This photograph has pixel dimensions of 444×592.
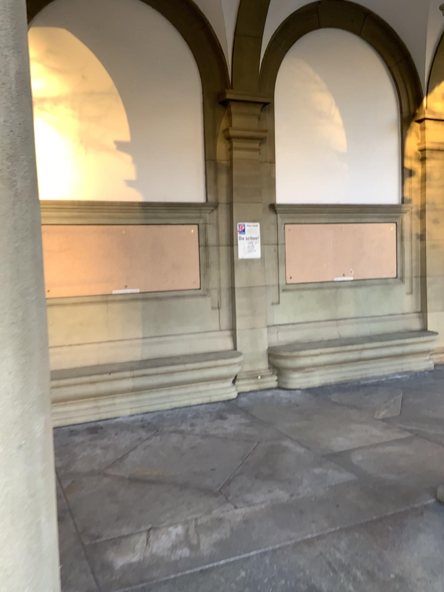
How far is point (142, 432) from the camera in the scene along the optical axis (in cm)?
501

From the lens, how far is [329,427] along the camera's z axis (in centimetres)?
500

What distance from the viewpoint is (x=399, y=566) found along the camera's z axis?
2.80m

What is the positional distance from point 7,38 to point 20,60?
57mm

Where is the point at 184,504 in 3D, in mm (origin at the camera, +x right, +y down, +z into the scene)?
(-244, 1361, 3523)

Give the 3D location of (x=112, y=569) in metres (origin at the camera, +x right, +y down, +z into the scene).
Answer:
(-0.57, 1.43, 2.82)

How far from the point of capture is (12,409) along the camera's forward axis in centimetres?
133

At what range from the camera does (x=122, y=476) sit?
3.96m

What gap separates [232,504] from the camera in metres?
3.52

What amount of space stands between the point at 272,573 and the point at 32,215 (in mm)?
2256

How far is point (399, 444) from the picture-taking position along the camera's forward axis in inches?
176

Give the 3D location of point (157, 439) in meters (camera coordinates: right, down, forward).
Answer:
(-0.58, 1.28, 4.78)

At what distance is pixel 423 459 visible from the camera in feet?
13.5

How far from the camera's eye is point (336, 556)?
289cm

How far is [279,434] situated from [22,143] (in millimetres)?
4001

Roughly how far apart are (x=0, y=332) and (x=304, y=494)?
286 cm

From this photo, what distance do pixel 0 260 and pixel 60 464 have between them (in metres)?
3.28

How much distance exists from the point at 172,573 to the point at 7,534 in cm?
170
